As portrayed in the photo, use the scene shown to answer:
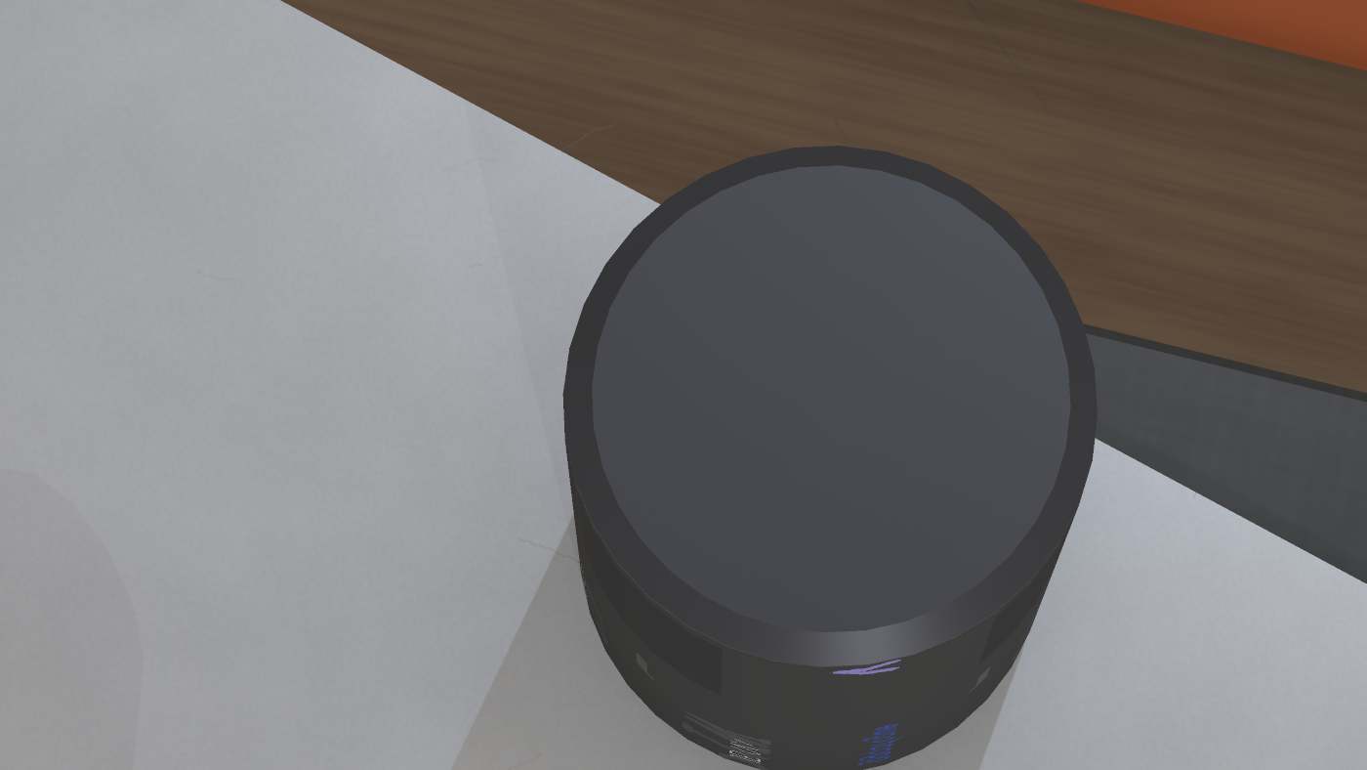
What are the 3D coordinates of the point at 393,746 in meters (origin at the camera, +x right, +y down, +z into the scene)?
(-0.046, 0.057, 0.763)

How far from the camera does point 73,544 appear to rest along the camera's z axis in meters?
0.771

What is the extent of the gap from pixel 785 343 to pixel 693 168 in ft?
3.182

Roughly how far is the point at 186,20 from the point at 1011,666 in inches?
6.78

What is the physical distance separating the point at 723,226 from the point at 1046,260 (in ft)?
0.149

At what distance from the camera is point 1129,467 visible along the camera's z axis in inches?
30.45

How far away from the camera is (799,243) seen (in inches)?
26.31

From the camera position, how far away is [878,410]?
0.663m

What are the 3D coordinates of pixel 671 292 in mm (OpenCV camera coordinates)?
(-2, -13, 667)

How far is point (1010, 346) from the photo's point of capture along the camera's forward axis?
0.665 m

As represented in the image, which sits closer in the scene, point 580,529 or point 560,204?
point 580,529

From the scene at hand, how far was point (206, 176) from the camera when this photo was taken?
2.574ft

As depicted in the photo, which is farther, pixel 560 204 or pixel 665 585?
pixel 560 204

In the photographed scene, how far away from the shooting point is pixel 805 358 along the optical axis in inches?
26.16

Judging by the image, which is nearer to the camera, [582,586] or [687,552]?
[687,552]

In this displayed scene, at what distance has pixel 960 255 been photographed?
668 millimetres

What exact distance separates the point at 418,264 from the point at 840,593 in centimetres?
14.8
